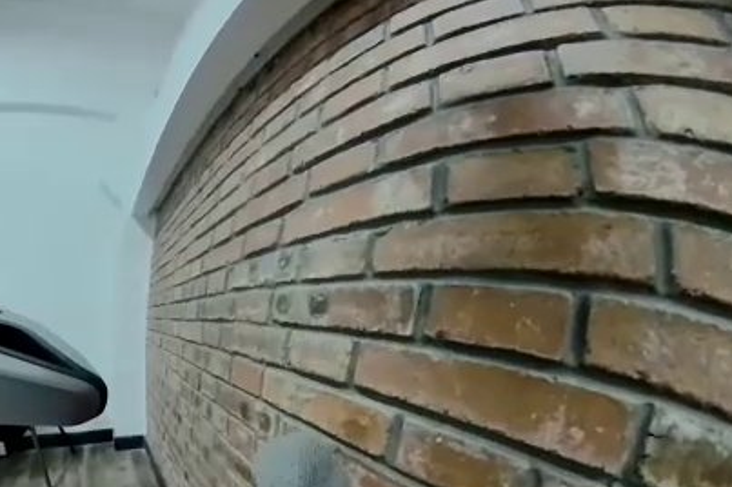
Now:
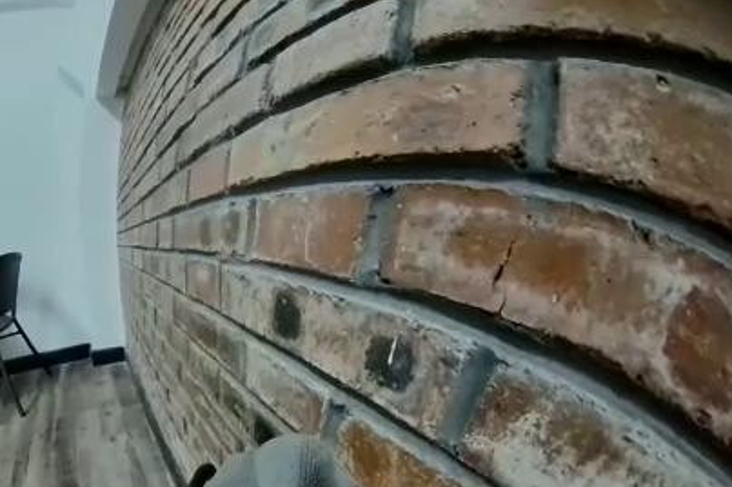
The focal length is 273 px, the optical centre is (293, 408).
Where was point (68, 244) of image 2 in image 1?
[102, 342]
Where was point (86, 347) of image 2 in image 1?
[109, 432]
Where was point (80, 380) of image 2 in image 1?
[103, 463]
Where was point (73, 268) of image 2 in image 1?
[105, 363]
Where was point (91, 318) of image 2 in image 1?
[115, 407]
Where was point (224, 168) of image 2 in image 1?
[259, 382]
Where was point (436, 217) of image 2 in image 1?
[356, 471]
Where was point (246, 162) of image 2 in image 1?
[274, 391]
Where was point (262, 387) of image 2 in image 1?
out of view
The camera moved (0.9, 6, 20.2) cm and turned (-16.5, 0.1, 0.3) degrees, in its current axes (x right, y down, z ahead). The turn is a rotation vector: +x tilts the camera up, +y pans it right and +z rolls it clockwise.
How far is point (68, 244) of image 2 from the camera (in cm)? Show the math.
Match in image 1: (102, 342)
Lens distortion: too large to triangulate
Estimated depth ≈ 102.1 cm
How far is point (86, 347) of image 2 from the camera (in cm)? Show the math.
Match in image 1: (109, 432)
Lens distortion: too large to triangulate
Estimated depth ≈ 136.3 cm
